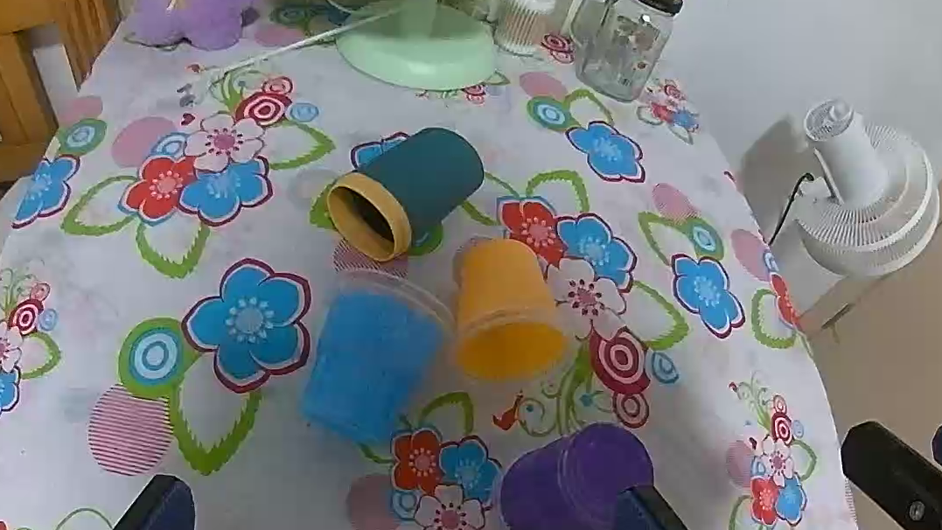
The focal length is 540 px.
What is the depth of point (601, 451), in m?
0.25
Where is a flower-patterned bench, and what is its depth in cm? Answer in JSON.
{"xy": [237, 507], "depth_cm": 28.5}
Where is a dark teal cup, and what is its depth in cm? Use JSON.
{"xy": [408, 190], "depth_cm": 34.8}
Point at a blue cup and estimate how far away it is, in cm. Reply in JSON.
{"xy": [372, 363], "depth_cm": 27.8}
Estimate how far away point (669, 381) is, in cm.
36.2
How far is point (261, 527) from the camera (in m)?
0.28
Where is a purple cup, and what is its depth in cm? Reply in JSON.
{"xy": [573, 491], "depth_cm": 23.6}
